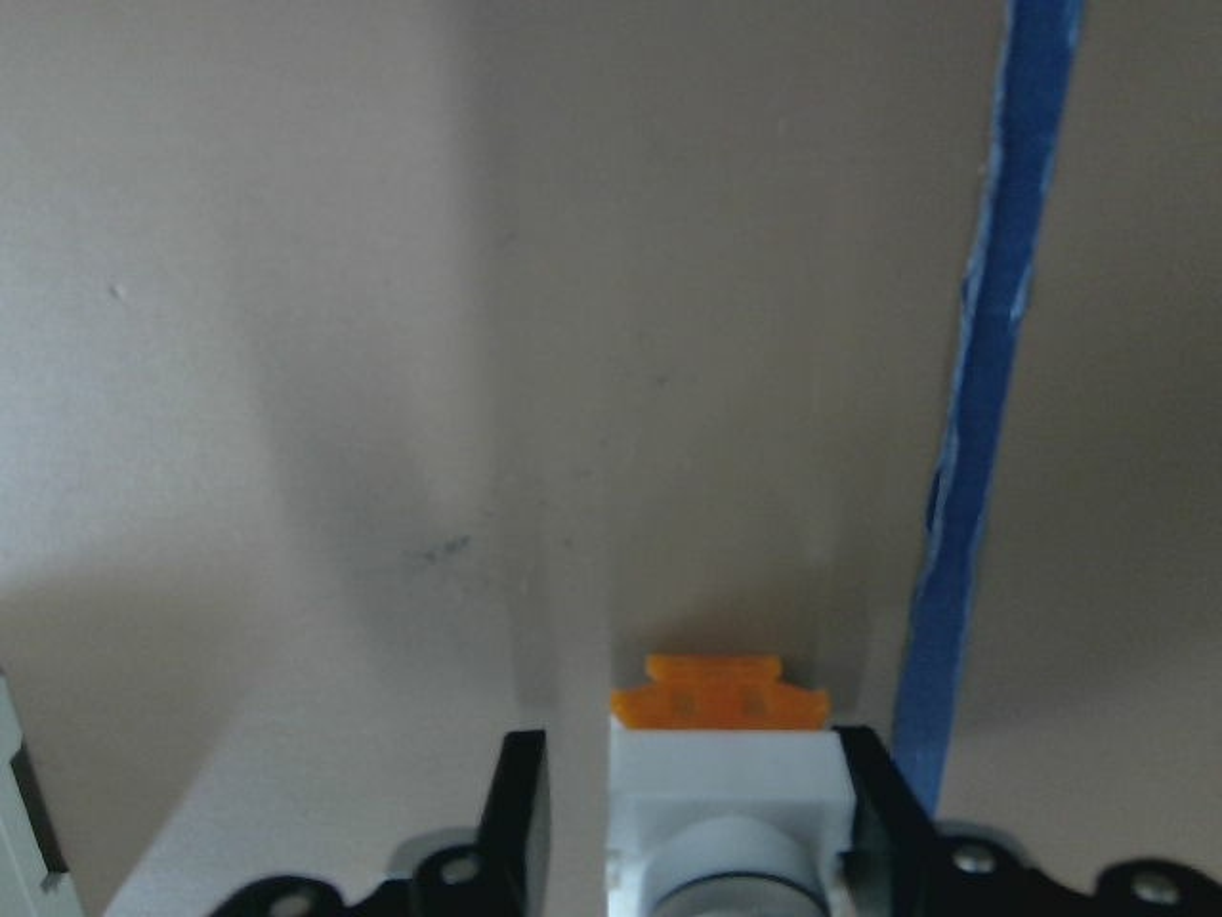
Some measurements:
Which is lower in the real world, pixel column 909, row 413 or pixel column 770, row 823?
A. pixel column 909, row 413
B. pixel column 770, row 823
A
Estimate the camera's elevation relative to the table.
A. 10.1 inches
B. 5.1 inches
B
